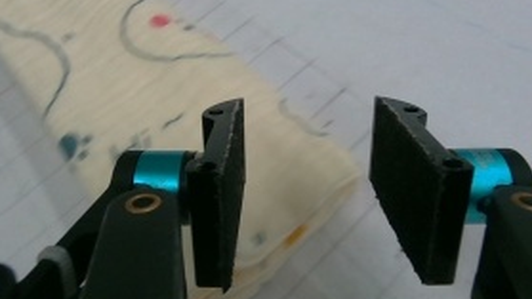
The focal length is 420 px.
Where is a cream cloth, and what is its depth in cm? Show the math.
Pixel: (122, 73)
Opposite edges: (50, 132), (171, 8)
Size in pixels = √((171 − 50)² + (132 − 8)²) = 173 px
Actual size ≈ 6.9 cm
Distance = focal length × actual size / size in pixels = 420 × 6.9 / 173 = 16.8 cm
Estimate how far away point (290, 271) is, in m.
0.130
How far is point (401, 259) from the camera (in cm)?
12.7
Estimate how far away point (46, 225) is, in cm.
15.2
